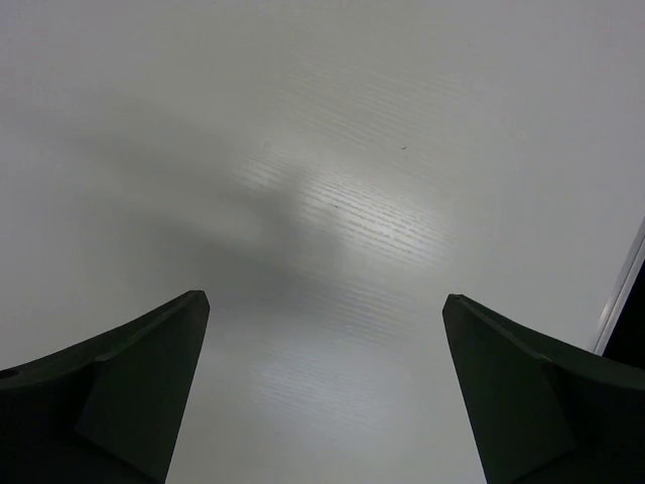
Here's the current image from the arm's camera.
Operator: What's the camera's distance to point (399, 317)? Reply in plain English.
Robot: In this image, the depth of point (399, 317) is roughly 29.6 cm.
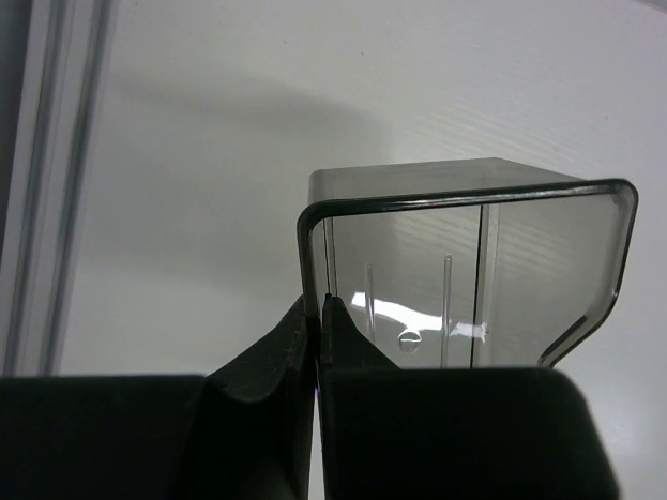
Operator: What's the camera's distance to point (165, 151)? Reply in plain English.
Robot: In this image, the depth of point (165, 151) is roughly 23.8 cm.
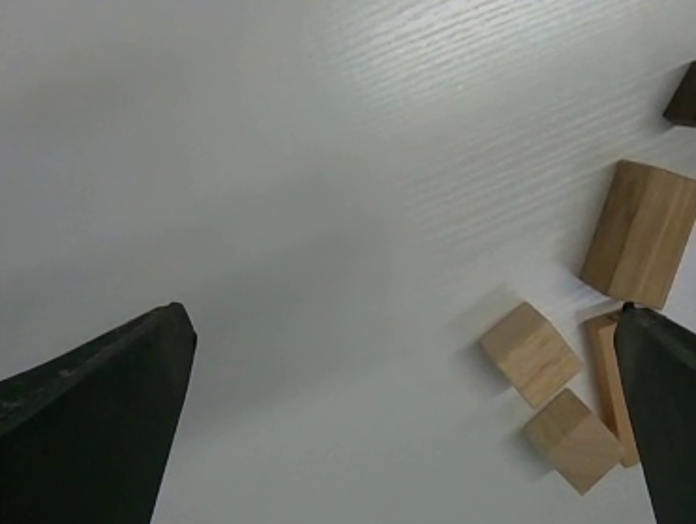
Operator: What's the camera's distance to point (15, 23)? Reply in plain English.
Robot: In this image, the depth of point (15, 23) is roughly 28.9 cm.
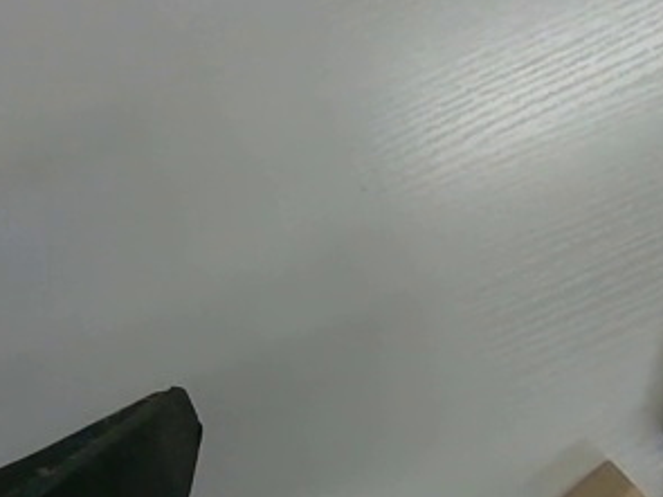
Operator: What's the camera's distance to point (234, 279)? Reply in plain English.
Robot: In this image, the depth of point (234, 279) is roughly 32.6 cm.
